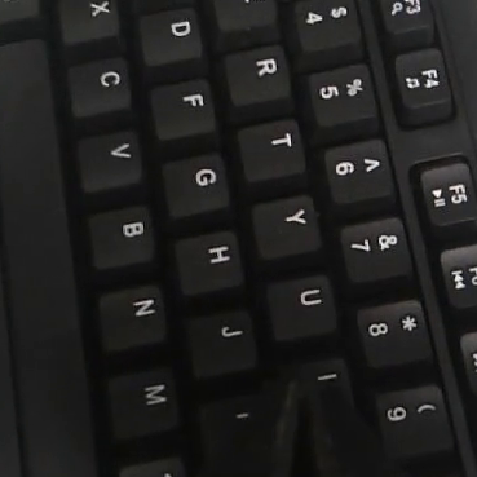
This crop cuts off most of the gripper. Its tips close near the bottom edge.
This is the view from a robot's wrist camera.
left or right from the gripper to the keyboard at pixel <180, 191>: Left
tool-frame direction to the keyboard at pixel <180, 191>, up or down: Up
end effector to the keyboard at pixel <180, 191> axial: 4.7 cm
